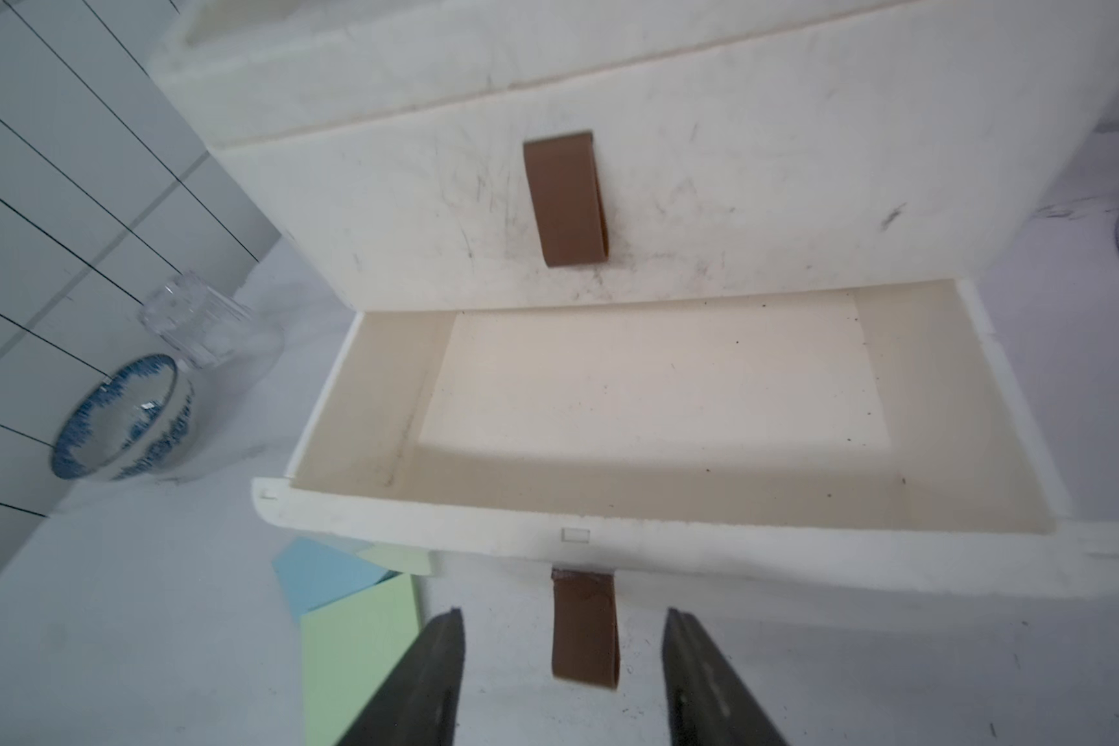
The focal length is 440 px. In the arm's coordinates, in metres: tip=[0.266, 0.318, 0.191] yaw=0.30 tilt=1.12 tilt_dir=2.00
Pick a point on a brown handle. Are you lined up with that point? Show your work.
Brown handle: at (585, 626)
Where the gripper would land, going straight down: (609, 668)
Offset right in the picture: about -0.006 m
Offset up in the picture: about 0.010 m
Picture right, in the arm's axes = (cos(yaw), sin(yaw)) = (cos(0.30), sin(0.30)) = (0.955, 0.296)
Picture up, in the arm's axes = (-sin(yaw), cos(yaw)) = (-0.296, 0.955)
Move = offset right * picture right + offset up * picture up = -0.006 * (0.955, 0.296) + 0.010 * (-0.296, 0.955) = (-0.009, 0.008) m
Target = tip + move = (0.266, 0.318) + (-0.009, 0.008) = (0.257, 0.326) m
Length of the move = sqrt((-0.009)^2 + 0.008^2) = 0.012 m
Lined up (within 0.02 m)? 0.012 < 0.02, so yes
